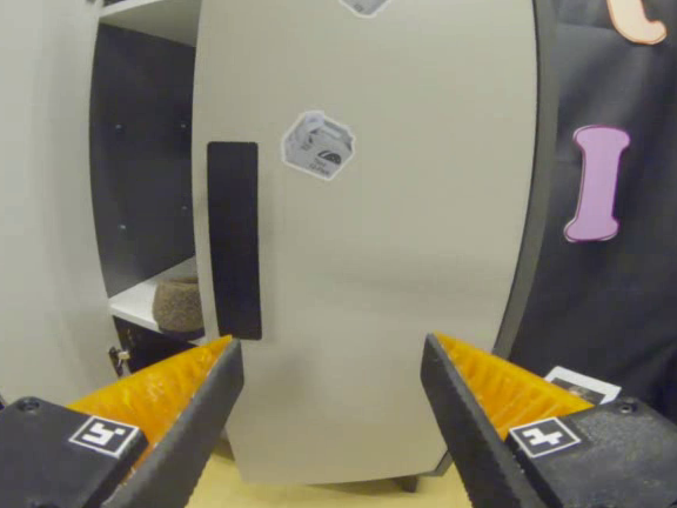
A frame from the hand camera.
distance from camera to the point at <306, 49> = 22 centimeters
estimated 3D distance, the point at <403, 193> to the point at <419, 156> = 3 centimeters
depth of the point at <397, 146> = 25 centimeters
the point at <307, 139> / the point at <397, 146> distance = 6 centimeters
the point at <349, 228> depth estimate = 27 centimeters
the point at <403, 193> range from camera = 26 centimeters
